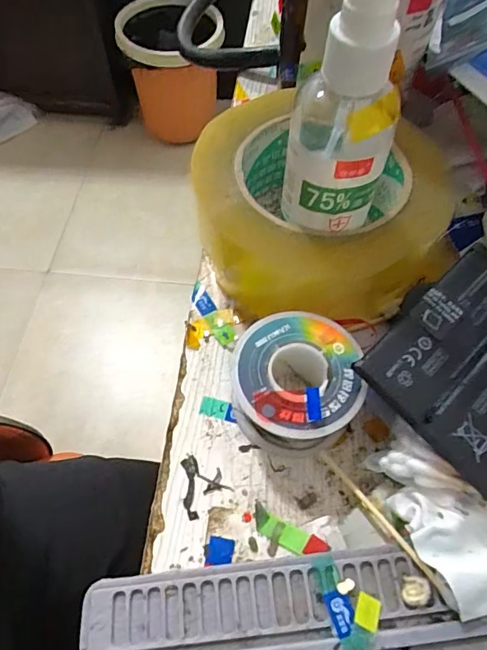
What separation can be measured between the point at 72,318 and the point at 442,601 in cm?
103.7

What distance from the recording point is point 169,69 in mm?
1244

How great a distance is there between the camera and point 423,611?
0.544 ft

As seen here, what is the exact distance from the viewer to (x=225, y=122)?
0.795 ft

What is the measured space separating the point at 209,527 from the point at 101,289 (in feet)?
3.337

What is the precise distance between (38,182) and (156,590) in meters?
1.363

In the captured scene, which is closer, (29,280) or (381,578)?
(381,578)

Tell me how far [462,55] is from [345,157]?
12.8cm

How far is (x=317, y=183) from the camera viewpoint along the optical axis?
18.3 centimetres

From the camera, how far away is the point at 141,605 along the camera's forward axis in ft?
0.558

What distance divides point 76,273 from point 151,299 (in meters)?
0.208

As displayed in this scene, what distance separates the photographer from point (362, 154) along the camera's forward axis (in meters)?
0.170

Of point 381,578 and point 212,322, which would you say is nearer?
point 381,578

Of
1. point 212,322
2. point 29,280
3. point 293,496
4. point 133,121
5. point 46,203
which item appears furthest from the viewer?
point 133,121

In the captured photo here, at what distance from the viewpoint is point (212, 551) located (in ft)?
0.595

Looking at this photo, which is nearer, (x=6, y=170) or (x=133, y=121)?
(x=6, y=170)

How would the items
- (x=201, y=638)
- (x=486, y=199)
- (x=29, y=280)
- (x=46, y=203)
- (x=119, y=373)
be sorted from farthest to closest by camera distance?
(x=46, y=203) → (x=29, y=280) → (x=119, y=373) → (x=486, y=199) → (x=201, y=638)

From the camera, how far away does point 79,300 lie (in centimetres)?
110.9

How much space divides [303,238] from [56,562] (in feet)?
0.963

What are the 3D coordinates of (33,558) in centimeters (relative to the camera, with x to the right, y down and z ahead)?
(-15.0, 16.7, 33.3)

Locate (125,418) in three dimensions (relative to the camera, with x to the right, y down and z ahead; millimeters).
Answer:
(-243, 192, 962)

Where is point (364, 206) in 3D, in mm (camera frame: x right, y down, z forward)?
(51, -50, 197)

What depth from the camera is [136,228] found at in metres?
1.248
